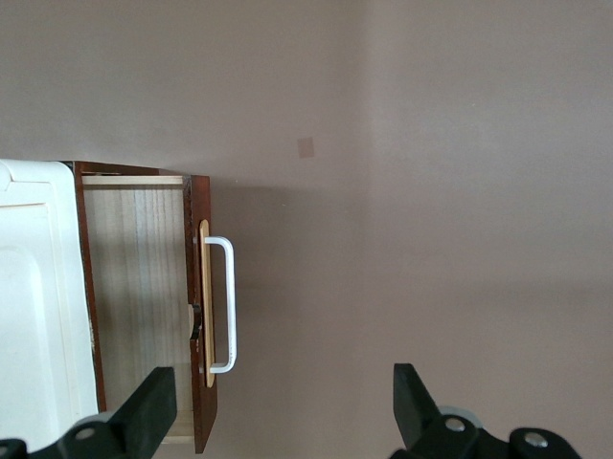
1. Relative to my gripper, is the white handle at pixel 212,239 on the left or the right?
left
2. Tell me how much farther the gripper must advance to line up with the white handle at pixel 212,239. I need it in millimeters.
approx. 275 mm
